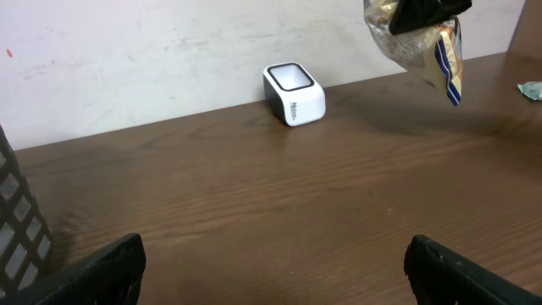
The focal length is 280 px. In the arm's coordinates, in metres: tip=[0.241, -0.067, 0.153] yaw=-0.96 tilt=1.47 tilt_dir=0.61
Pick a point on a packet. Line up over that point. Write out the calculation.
Packet: pixel (424, 49)
Going straight down, the gripper lands: below the picture
Error right in the picture: about 0.183 m
Error up in the picture: about 0.281 m
Picture right, in the arm's axes = (cos(yaw), sin(yaw)) = (cos(-0.96), sin(-0.96)) = (0.574, -0.819)
Picture up, in the arm's axes = (-sin(yaw), cos(yaw)) = (0.819, 0.574)
Move = error right * picture right + error up * picture up = 0.183 * (0.574, -0.819) + 0.281 * (0.819, 0.574) = (0.335, 0.011) m
Goal = tip + move = (0.241, -0.067) + (0.335, 0.011) = (0.576, -0.056) m
Distance to move = sqrt(0.335^2 + 0.011^2) = 0.335 m
Lined up already (within 0.02 m)? 0.335 >= 0.02, so no
